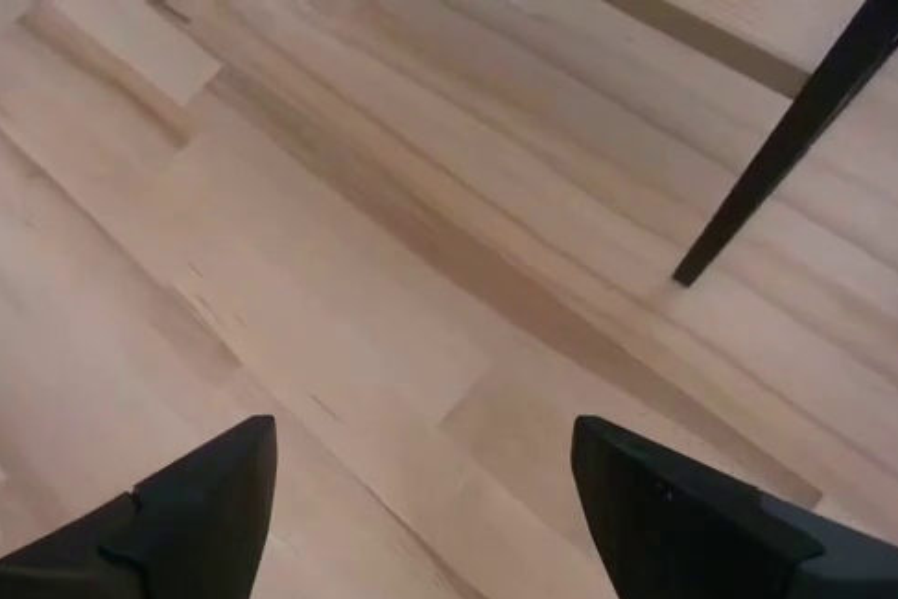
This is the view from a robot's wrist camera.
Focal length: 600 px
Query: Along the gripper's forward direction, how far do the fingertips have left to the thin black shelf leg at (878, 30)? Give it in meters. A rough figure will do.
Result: About 0.10 meters.
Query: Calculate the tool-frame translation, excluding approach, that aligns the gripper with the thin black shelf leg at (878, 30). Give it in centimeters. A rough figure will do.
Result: You'd move 13 centimeters to the right and 8 centimeters up.
